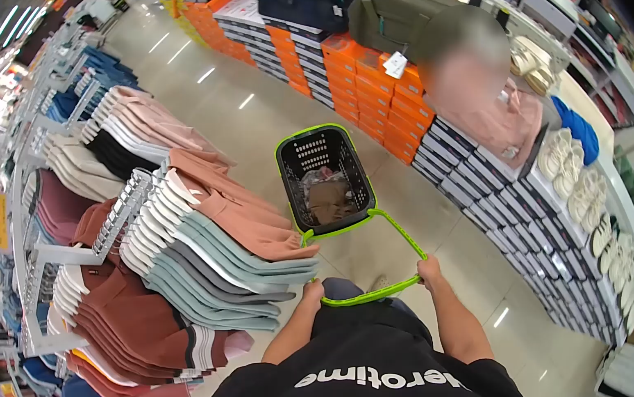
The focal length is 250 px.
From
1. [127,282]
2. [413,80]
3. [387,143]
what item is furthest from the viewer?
[387,143]

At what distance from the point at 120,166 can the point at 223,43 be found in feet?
6.375

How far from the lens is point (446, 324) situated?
0.430 m

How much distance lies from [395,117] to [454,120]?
40.9 cm

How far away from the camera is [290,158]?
1.346 m

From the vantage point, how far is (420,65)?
81.9 cm

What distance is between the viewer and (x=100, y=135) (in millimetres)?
627

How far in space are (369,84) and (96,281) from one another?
4.162ft

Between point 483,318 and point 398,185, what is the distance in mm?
1050

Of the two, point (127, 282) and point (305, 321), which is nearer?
point (127, 282)

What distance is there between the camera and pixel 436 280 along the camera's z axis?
55.7 centimetres

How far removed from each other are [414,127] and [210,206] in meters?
1.020

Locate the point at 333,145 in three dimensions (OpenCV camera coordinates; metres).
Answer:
(0.097, -0.317, 1.469)

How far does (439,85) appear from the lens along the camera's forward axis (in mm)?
791

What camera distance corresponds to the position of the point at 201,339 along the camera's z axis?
47.1 cm

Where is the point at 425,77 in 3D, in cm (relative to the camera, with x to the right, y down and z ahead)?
(41.9, -47.5, 82.3)

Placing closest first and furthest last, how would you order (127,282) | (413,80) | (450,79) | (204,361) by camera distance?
(127,282), (204,361), (450,79), (413,80)

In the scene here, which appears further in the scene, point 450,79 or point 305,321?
point 450,79

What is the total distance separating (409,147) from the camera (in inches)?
52.67

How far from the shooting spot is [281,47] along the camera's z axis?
4.399 ft

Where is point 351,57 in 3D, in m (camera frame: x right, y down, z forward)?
(0.167, -0.659, 1.030)

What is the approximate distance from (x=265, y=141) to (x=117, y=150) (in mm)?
1286
